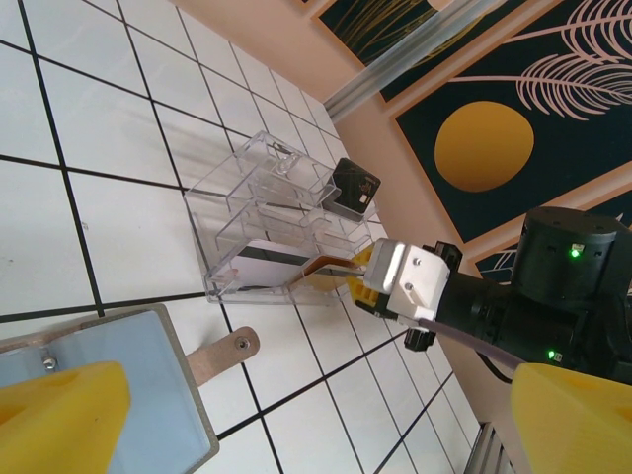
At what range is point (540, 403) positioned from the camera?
8.3 centimetres

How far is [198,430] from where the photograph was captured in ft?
0.776

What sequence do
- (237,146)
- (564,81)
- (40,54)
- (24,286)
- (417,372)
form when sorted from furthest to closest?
(564,81) → (417,372) → (237,146) → (40,54) → (24,286)

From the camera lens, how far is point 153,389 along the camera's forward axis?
0.736ft

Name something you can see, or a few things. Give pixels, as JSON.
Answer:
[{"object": "clear plastic tray", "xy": [246, 197]}]

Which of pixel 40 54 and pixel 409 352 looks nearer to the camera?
pixel 40 54

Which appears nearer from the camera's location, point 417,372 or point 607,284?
point 607,284

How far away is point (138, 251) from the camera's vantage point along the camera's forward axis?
0.276 metres

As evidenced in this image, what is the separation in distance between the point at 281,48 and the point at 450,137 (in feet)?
1.210

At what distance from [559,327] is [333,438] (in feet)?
0.680

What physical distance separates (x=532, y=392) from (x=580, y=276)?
0.228 metres

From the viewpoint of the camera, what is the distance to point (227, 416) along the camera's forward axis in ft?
0.882

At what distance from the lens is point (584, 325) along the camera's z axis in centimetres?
27.9

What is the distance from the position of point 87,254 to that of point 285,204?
267 millimetres

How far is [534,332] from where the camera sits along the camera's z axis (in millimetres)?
295

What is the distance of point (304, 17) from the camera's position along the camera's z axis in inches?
25.34

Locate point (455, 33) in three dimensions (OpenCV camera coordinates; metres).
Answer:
(0.285, -0.414, 0.778)

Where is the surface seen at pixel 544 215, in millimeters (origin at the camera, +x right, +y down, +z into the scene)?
(171, -17, 287)
